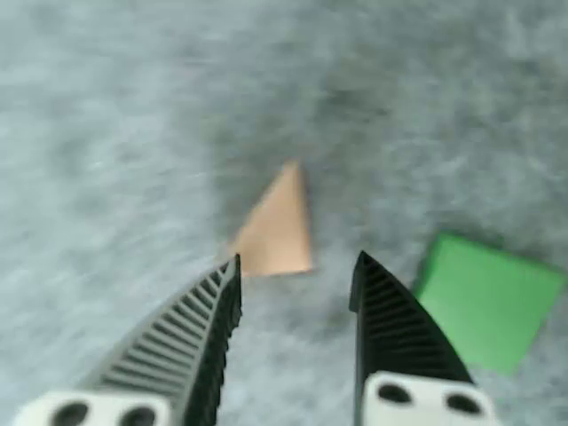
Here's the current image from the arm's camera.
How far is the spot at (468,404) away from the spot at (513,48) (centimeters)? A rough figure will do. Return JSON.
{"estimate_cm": 9}

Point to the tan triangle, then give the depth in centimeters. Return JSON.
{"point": [277, 231], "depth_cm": 13}

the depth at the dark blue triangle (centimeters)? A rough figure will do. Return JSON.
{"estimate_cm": null}

